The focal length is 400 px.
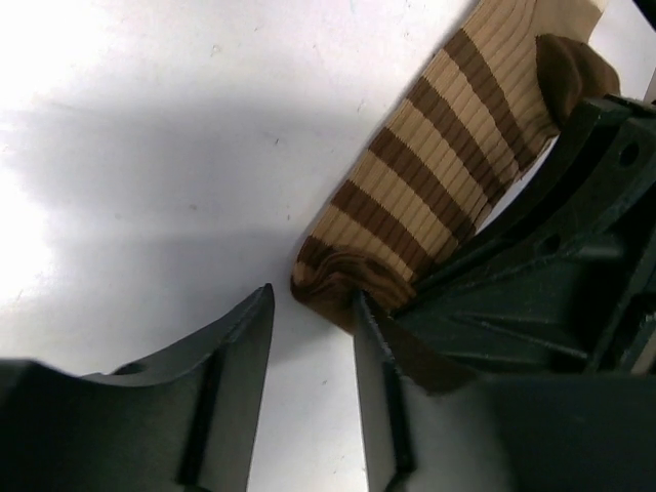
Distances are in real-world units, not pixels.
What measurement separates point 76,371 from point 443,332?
130mm

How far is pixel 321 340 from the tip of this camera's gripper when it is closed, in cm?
3.3

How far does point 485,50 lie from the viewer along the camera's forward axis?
6.54 inches

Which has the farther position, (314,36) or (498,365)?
(498,365)

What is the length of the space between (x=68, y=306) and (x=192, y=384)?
0.08 m

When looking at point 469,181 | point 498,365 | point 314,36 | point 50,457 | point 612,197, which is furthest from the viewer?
point 469,181

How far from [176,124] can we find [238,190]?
1.10 inches

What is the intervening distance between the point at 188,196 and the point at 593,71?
0.18m

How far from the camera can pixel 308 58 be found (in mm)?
135

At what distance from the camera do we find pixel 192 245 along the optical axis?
0.13m

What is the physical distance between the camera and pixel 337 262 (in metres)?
0.15

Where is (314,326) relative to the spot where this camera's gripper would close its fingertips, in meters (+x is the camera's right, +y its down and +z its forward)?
(0.001, 0.015, 0.020)

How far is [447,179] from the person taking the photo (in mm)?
174

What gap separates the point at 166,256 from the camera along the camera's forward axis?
13.0cm

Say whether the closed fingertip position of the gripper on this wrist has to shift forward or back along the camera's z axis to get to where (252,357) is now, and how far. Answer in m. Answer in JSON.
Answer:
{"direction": "back", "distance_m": 0.055}

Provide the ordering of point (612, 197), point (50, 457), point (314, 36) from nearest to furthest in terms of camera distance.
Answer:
point (50, 457)
point (612, 197)
point (314, 36)

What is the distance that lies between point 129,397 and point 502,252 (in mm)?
133

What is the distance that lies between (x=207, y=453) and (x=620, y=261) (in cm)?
12.8

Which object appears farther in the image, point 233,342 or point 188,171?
point 188,171

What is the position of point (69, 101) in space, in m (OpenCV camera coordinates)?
(-0.068, -0.039, 0.106)

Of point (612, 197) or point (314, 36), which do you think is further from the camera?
point (314, 36)

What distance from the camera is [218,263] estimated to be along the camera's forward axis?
140mm

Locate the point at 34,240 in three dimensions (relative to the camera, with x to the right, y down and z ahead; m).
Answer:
(-0.081, -0.002, 0.110)

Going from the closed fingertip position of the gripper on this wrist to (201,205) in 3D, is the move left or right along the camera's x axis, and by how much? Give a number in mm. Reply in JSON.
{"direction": "left", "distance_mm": 35}

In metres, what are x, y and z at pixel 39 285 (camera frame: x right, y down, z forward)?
(-0.083, 0.011, 0.114)

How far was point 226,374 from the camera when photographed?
0.07m

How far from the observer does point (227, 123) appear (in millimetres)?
128
